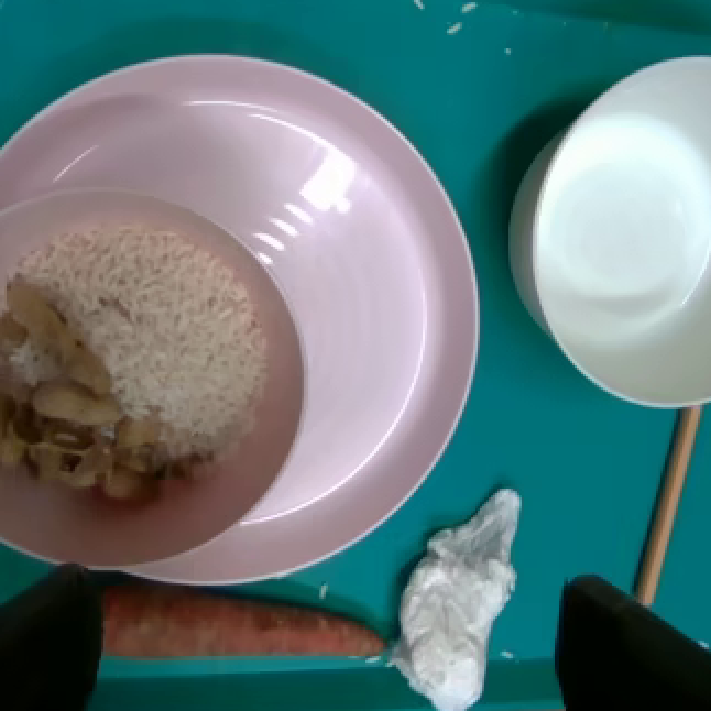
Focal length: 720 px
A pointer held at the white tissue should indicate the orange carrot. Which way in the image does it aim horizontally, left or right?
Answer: Left.
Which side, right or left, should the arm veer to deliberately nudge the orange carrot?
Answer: Left.
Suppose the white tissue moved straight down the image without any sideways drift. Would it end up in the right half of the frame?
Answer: Yes.
